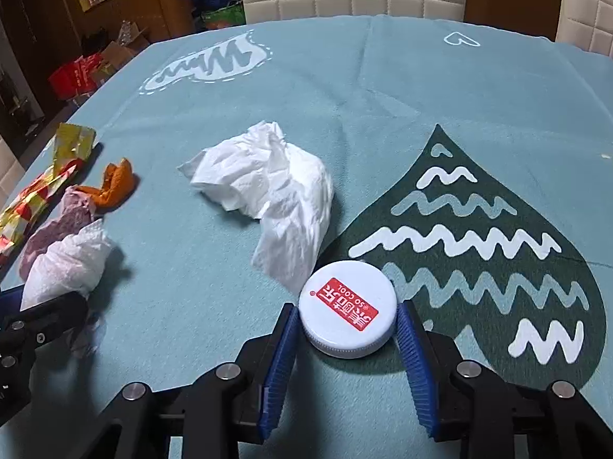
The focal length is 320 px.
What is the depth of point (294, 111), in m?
0.23
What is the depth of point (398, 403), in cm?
11.0
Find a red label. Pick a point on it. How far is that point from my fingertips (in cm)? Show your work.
Where the fingertips would meet: at (350, 317), depth: about 12.9 cm
Red label: at (335, 294), depth: about 12.3 cm
Forward = object depth - fingertip depth = 12.3 - 12.9 = -0.6 cm
Right of the fingertips: about -0.6 cm
Down from the fingertips: about -1.1 cm
Total distance = sqrt(forward^2 + right^2 + down^2) = sqrt((-0.6)^2 + (-0.6)^2 + (-1.1)^2) = 1.4 cm
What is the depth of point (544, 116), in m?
0.21
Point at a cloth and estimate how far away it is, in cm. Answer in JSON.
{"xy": [78, 209], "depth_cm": 15.6}
